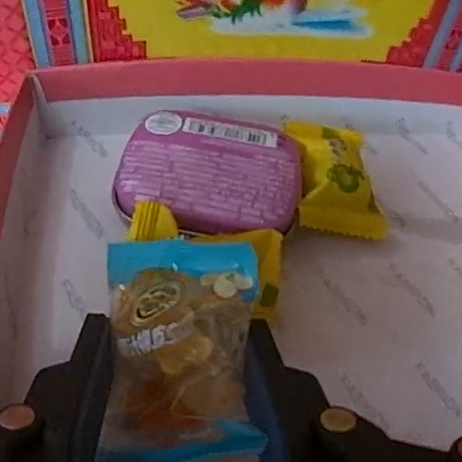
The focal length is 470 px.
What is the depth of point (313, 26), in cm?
14.6
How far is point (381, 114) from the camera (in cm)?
17.4
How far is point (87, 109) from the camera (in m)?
0.164
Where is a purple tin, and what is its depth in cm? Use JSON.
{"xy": [222, 174], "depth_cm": 14.2}
